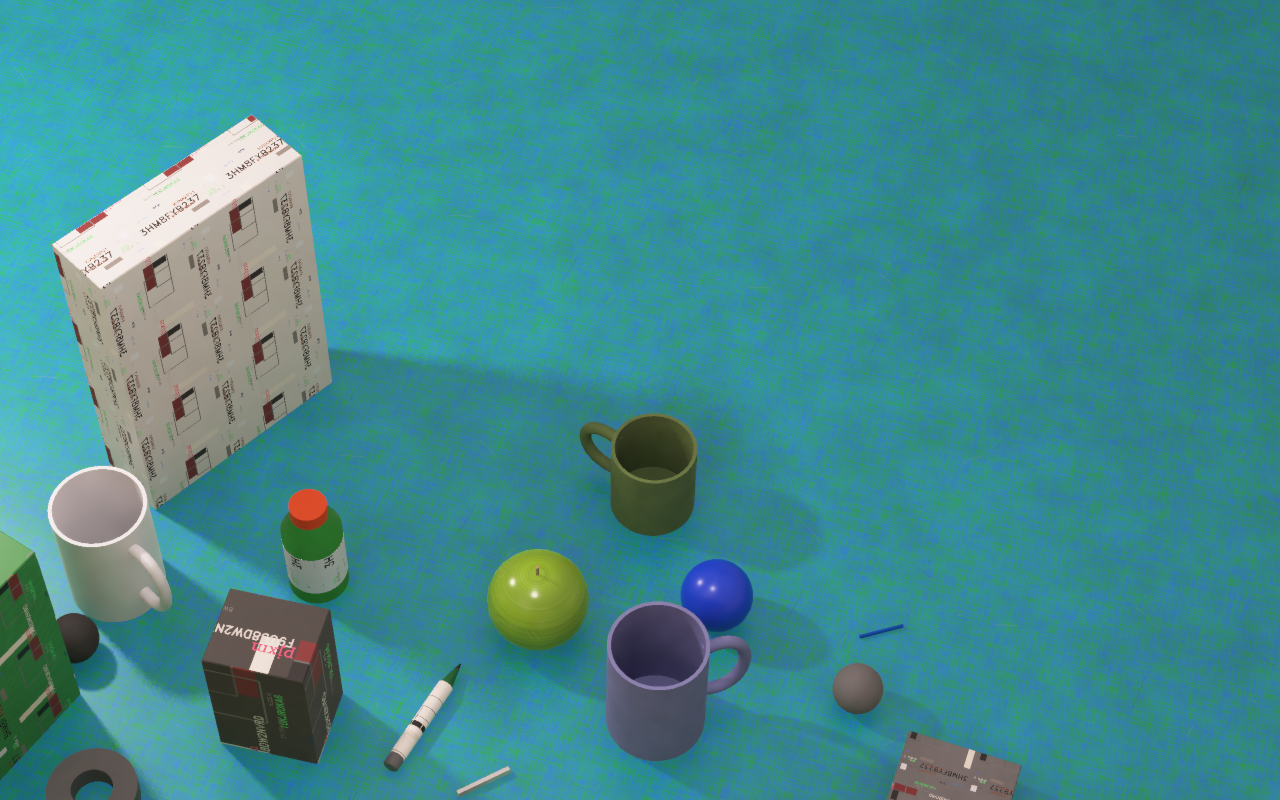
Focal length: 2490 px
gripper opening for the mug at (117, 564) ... 0.07 metres
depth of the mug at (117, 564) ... 1.94 metres
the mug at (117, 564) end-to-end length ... 0.13 metres
